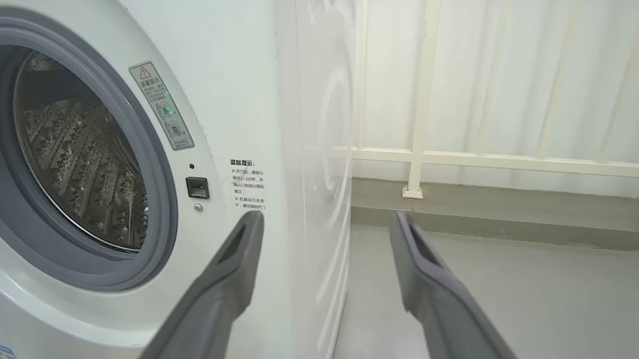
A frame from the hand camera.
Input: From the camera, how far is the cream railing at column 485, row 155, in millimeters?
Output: The camera is 1183mm from the cream railing at column 485, row 155.
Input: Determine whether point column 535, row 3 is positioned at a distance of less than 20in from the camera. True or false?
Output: False
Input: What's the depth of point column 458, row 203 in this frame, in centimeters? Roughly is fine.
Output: The depth is 120cm.
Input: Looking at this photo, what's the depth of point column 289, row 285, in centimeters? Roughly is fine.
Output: Somewhere near 32cm.
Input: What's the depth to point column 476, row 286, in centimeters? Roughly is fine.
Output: Somewhere near 88cm.
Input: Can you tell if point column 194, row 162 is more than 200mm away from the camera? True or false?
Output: True
